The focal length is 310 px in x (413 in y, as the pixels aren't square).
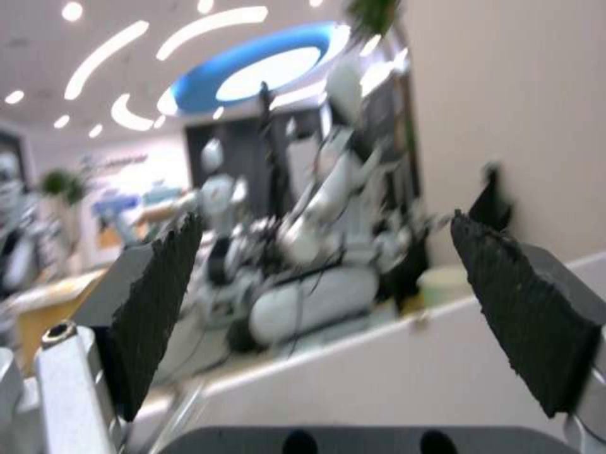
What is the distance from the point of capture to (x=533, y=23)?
3.765ft

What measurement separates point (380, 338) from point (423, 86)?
1.464 m

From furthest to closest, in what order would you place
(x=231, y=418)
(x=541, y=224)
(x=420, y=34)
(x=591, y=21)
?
(x=420, y=34)
(x=541, y=224)
(x=591, y=21)
(x=231, y=418)

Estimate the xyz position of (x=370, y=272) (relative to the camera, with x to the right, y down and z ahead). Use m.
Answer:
(0.269, 0.135, 1.243)

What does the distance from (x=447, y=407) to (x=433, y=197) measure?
4.334 feet

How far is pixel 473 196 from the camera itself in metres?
1.561

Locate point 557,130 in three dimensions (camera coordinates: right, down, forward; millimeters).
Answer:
(936, -268, 1130)

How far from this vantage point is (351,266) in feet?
3.995

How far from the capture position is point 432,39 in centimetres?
164.3

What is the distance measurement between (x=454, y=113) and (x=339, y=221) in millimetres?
849

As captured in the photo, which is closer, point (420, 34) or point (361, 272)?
point (361, 272)

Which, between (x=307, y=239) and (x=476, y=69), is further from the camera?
(x=476, y=69)

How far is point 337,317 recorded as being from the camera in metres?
1.212

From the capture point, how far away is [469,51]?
1.435m

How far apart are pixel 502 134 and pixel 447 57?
1.445 feet

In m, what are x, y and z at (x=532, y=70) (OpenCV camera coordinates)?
(0.879, -0.452, 1.175)

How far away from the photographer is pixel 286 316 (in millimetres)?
1166

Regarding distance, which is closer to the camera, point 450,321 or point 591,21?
point 450,321

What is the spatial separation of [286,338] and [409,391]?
583 mm

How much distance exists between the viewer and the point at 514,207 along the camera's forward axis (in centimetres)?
135.1

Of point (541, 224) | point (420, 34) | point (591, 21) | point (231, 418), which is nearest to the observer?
point (231, 418)

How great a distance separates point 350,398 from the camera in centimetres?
64.0

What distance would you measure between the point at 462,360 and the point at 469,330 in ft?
0.180
